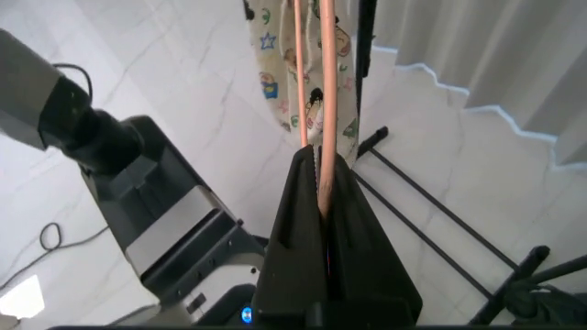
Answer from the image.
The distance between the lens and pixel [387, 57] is 1.58 metres.
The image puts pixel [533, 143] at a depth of 1.21 metres.
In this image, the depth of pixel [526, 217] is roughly 1.07 metres.
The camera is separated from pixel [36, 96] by 0.34 metres.
